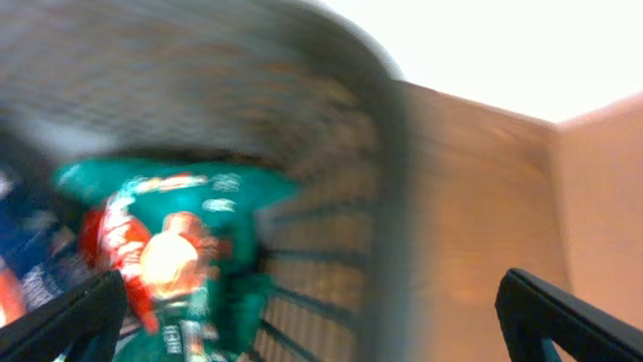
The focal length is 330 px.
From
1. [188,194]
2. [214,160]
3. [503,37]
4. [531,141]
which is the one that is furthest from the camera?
[531,141]

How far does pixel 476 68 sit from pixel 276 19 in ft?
1.428

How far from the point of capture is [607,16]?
394 millimetres

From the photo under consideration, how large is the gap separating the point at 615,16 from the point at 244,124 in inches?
18.21

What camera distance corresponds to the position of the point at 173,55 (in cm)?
22.0

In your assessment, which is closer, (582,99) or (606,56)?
(606,56)

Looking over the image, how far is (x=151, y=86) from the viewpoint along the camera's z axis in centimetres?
26.0

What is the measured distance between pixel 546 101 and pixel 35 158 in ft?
2.504

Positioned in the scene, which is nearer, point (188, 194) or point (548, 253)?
point (188, 194)

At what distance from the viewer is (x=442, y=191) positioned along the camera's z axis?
0.536 metres

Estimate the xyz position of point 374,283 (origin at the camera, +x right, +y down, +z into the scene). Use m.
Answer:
(0.030, 0.055, 0.174)

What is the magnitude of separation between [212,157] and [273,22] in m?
0.221

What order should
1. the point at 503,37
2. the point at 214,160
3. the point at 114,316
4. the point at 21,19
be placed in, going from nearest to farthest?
the point at 114,316
the point at 21,19
the point at 214,160
the point at 503,37

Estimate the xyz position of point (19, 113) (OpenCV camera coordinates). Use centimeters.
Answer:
(-29.2, -6.5, 31.5)

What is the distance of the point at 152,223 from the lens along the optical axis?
299 mm

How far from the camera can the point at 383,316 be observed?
16.3cm

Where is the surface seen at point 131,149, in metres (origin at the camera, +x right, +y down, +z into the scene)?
(-0.215, -0.035, 0.371)

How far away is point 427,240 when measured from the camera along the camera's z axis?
0.506 metres

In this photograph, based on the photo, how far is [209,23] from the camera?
0.617ft

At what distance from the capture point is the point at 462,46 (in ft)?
1.521

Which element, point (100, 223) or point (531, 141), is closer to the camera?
point (100, 223)

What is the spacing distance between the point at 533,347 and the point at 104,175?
1.156 ft

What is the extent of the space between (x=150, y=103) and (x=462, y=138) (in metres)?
0.497
